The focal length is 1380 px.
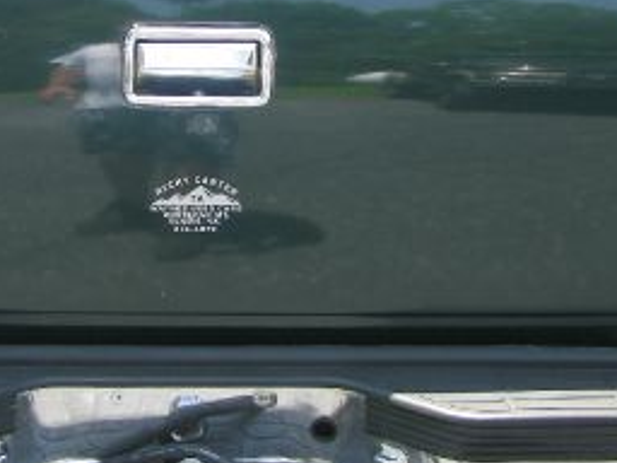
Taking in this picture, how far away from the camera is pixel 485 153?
238 cm

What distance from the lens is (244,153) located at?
2309 millimetres

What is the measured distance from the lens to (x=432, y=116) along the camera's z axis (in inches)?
92.6

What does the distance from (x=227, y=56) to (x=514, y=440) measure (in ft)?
2.54

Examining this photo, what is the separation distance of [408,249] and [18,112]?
704mm

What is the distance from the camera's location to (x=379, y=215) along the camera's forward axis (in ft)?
7.81

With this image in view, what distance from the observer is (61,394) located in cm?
232

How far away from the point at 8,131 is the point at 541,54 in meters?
0.90

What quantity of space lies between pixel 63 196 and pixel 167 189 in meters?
0.18

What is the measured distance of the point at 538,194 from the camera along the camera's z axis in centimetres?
240

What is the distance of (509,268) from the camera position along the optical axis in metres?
2.43

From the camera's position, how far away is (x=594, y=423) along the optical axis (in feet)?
7.59

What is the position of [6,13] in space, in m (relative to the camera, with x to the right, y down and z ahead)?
(-0.50, -0.36, 2.25)

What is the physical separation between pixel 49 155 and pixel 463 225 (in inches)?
28.1

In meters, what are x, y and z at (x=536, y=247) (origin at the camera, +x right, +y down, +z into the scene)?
(0.39, 0.03, 2.43)

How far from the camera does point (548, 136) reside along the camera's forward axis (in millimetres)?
2380

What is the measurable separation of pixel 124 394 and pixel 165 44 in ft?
1.95

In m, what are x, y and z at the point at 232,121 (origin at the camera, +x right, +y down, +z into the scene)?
(-0.13, -0.18, 2.30)
